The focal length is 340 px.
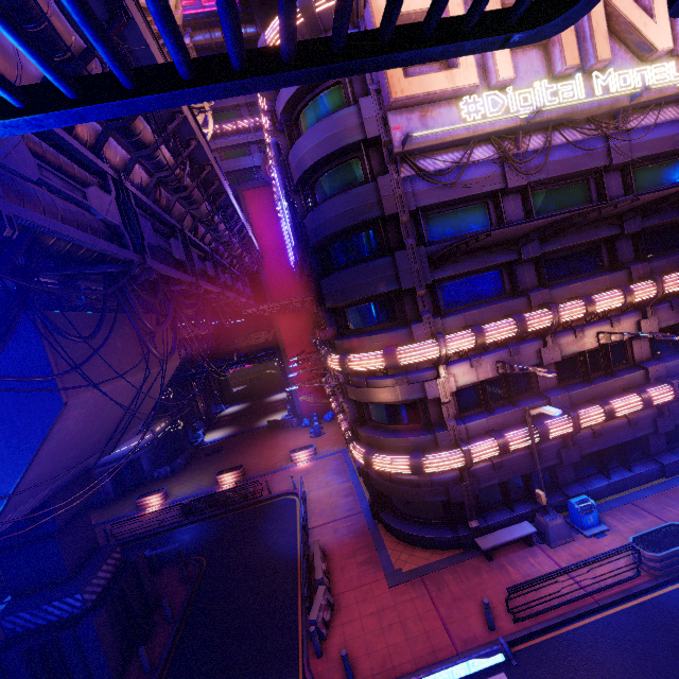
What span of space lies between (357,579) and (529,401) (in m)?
10.9

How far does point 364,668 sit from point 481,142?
1945 cm

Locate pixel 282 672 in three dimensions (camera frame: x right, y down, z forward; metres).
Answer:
(-1.98, 11.58, 11.82)

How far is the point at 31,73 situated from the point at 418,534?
19.3 metres

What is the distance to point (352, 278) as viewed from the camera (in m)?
14.5

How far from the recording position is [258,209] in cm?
3578

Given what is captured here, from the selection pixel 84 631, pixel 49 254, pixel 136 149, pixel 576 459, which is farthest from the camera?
pixel 576 459

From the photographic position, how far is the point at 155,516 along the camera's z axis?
25.1m

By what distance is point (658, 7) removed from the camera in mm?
12805

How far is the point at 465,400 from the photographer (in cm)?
1538

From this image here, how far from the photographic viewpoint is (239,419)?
47.0 metres

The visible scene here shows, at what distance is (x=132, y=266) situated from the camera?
8.57 m

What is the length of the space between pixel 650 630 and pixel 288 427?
3162 centimetres

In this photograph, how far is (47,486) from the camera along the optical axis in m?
11.8

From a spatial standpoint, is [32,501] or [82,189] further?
[32,501]

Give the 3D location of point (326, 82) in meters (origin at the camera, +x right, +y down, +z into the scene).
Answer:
(-0.54, -10.54, 13.91)

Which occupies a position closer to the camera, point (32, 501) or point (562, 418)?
point (32, 501)

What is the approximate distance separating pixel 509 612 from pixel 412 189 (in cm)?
1557

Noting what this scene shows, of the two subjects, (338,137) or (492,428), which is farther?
(492,428)

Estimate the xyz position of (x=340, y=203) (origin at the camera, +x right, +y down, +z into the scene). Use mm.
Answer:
(22, -5660, 14094)

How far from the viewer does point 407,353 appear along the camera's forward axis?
44.3 ft

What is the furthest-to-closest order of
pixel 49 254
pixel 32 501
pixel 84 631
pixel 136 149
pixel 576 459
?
pixel 576 459 → pixel 84 631 → pixel 32 501 → pixel 136 149 → pixel 49 254

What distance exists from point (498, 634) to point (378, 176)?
666 inches
